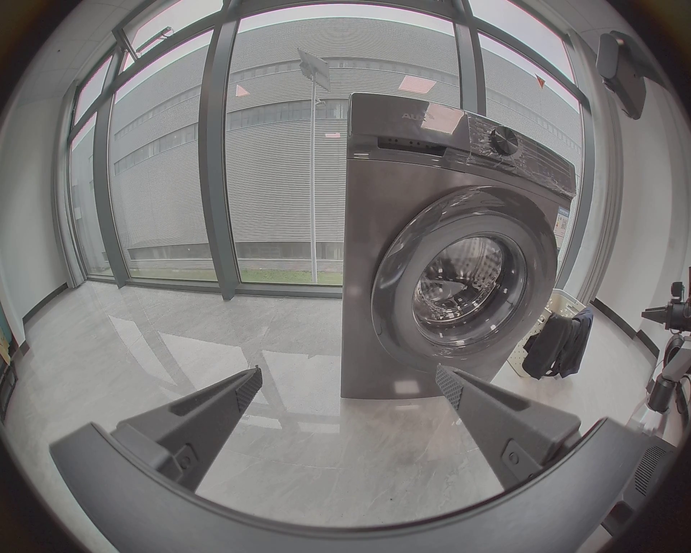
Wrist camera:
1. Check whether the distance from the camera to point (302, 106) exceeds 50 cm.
Yes.
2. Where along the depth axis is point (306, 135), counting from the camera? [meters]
Around 0.860 m.
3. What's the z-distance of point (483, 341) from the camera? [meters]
Around 0.417 m.
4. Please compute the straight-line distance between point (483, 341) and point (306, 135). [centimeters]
Around 119.5 cm.
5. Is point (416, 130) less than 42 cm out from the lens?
Yes.
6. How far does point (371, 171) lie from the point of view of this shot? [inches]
Around 11.5 in.
